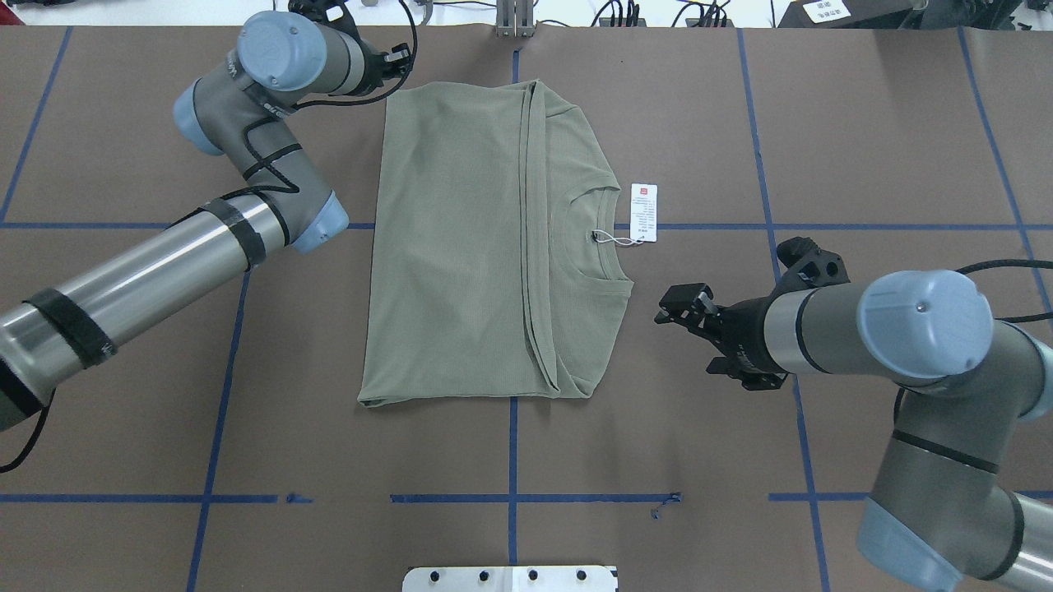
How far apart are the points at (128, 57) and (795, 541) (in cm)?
130.9
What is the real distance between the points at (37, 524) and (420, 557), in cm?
49.2
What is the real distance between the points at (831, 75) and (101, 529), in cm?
131.0
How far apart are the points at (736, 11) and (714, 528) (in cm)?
101.8
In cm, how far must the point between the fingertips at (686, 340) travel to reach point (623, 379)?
14.9
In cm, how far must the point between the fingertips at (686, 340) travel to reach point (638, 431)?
16.6
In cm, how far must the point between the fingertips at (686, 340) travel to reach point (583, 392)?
17.2
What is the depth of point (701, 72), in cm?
101.3
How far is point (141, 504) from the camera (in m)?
0.745
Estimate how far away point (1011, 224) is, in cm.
90.5
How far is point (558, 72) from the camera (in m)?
1.011
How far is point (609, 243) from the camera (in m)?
0.890
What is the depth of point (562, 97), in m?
0.985
